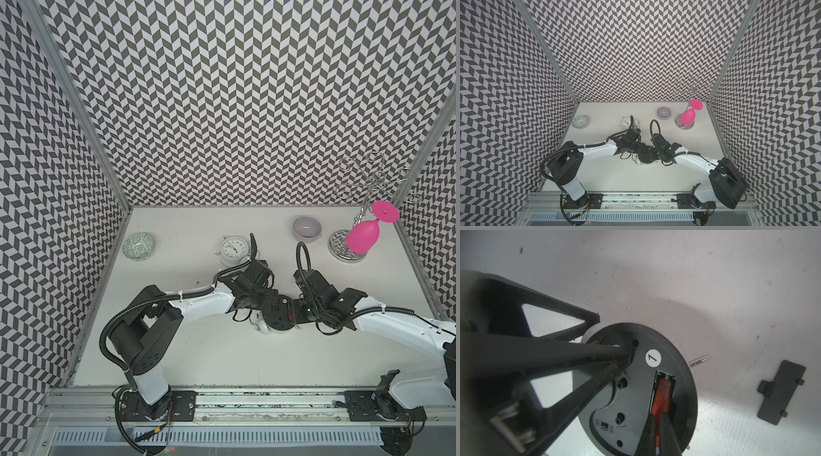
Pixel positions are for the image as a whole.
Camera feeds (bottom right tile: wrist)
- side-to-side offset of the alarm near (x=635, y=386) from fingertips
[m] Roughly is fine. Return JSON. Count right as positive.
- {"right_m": -0.01}
